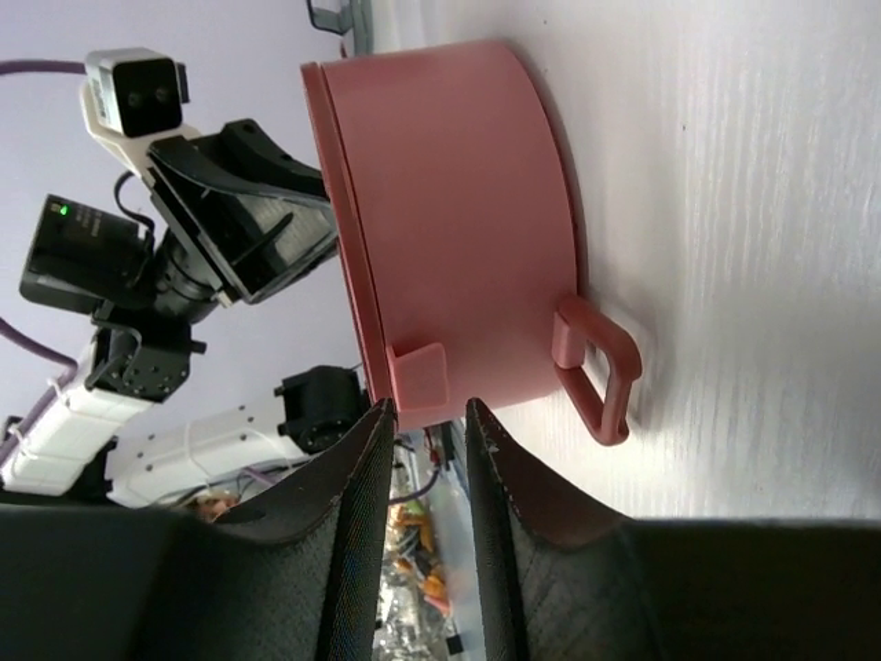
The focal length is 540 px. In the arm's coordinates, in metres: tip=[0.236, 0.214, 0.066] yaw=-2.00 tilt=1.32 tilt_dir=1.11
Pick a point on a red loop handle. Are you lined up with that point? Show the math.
Red loop handle: pixel (582, 327)
Spot straight below the gripper: (612, 369)
Gap right in the image ≈ -0.007 m
Gap up in the image ≈ 0.013 m
Image right, in the arm's axes = (cos(yaw), sin(yaw)) = (cos(-2.00), sin(-2.00)) = (-0.416, -0.909)
Image up, in the arm's axes = (-sin(yaw), cos(yaw)) = (0.909, -0.416)
Move = gap right × image right + gap up × image up = -0.007 × (-0.416, -0.909) + 0.013 × (0.909, -0.416) = (0.015, 0.001) m
Goal = tip + move = (0.236, 0.214) + (0.015, 0.001) = (0.251, 0.215) m
Distance to move = √(0.015² + 0.001²) = 0.015 m
Lined up (within 0.02 m)? 0.015 < 0.02, so yes
